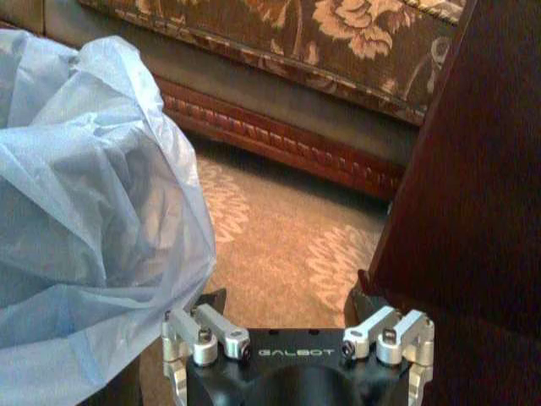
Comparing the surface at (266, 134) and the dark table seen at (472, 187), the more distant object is the surface at (266, 134).
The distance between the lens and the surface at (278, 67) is 64.5 cm.
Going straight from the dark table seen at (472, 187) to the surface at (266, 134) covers 49.2 cm.
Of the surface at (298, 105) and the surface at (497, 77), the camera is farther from the surface at (298, 105).
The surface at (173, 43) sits 71.4 cm from the camera.
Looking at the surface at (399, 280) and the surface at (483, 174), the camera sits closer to the surface at (483, 174).
